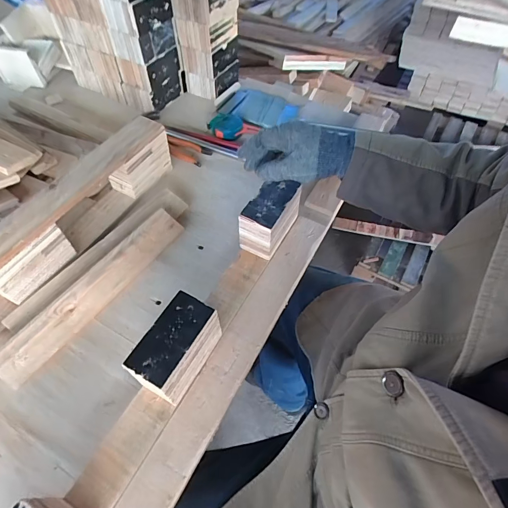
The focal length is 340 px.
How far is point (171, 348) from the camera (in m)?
0.430
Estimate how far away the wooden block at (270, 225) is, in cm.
59.2
